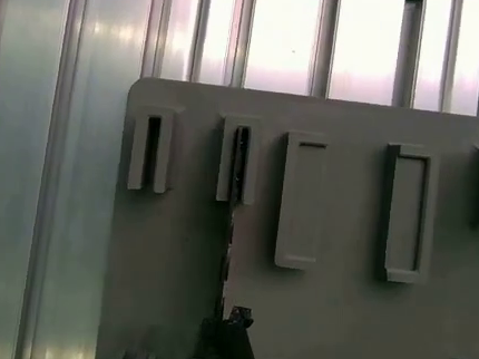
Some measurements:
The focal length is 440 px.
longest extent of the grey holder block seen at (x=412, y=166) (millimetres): 59
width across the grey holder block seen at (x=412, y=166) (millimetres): 21
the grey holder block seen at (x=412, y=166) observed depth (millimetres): 190
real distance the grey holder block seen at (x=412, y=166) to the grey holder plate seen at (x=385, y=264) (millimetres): 44
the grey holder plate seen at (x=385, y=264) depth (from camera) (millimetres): 189
